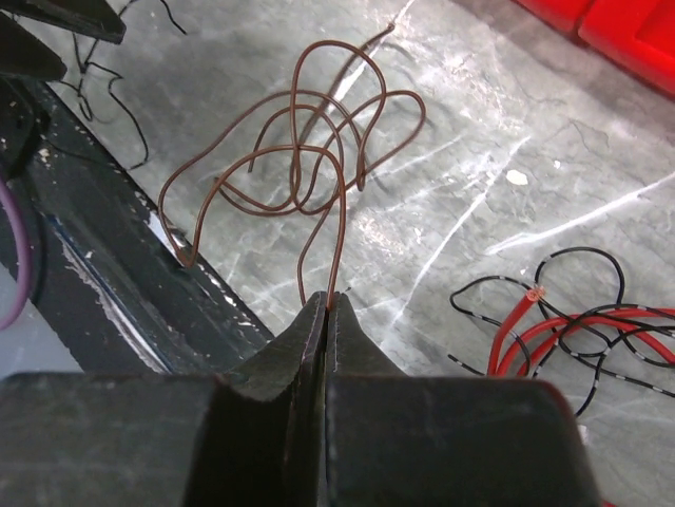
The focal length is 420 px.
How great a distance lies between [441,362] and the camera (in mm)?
184

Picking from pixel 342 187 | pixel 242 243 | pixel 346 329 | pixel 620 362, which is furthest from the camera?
pixel 242 243

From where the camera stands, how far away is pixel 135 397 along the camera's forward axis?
0.107 feet

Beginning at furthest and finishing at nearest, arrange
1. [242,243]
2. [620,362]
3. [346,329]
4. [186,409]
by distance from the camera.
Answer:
[242,243]
[620,362]
[346,329]
[186,409]

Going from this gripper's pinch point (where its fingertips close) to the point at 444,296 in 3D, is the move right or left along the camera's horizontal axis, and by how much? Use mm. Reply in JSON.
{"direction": "right", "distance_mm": 49}

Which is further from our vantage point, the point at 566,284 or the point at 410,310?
the point at 410,310

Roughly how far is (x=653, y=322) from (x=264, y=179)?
0.583ft

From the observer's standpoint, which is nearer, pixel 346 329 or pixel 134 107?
pixel 346 329

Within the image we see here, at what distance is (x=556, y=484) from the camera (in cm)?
2.8

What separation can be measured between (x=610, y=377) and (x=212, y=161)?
209 mm

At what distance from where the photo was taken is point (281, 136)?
0.206 m

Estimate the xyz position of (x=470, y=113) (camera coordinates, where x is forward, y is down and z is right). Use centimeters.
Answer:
(17.2, -5.7, 5.2)

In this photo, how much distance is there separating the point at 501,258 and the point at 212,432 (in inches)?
6.20

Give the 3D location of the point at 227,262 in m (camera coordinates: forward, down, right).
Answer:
(0.223, 0.006, -0.064)

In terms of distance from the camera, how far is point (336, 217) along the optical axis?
197 millimetres

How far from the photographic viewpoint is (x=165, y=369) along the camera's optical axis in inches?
9.41

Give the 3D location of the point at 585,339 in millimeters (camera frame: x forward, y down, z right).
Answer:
(162, 35, 95)

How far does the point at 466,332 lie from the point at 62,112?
275 mm

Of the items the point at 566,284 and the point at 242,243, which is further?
the point at 242,243

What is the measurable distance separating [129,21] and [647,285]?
0.956 feet

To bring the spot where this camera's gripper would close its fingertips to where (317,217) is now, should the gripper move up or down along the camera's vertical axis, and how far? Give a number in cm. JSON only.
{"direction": "up", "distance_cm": 3.5}

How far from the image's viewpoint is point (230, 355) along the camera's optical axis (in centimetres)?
22.5

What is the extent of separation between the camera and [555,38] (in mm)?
159

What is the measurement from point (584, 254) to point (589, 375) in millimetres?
48

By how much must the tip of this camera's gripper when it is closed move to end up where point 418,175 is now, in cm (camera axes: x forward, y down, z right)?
(3.3, -5.2, 3.7)

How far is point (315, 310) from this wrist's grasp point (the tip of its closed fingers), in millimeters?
26

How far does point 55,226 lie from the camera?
266 millimetres
